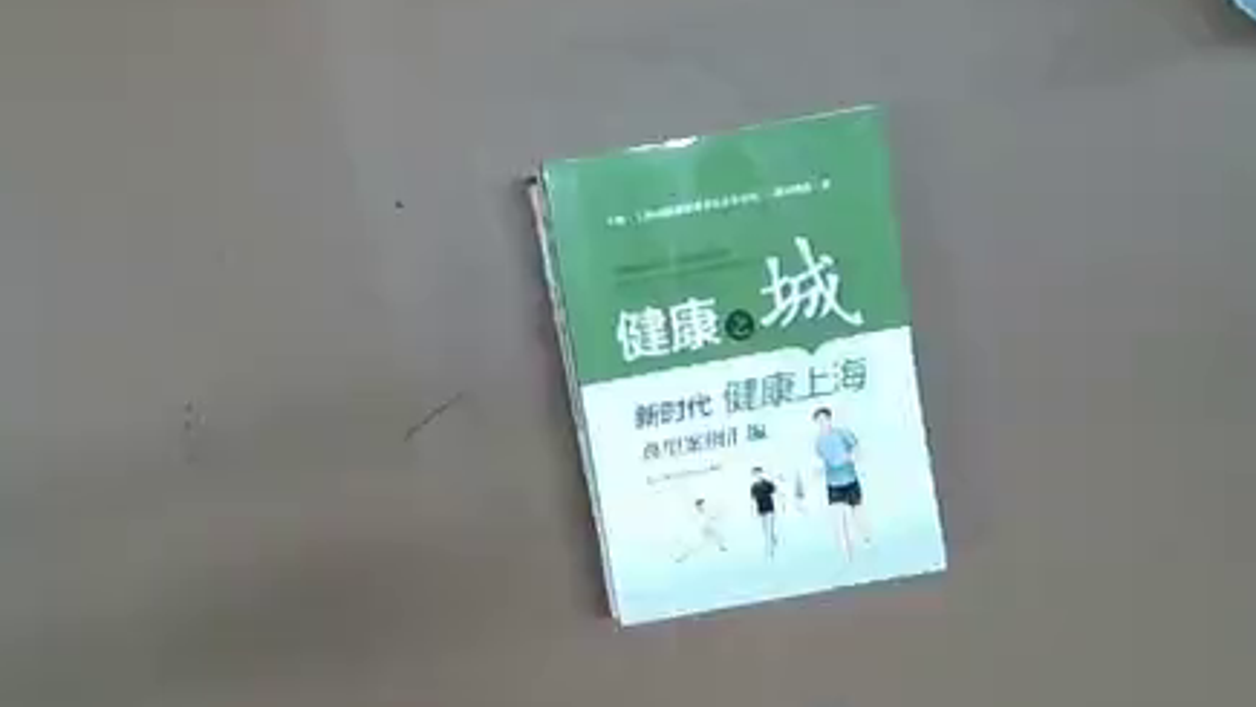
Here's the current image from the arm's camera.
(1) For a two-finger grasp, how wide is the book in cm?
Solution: 17.6 centimetres
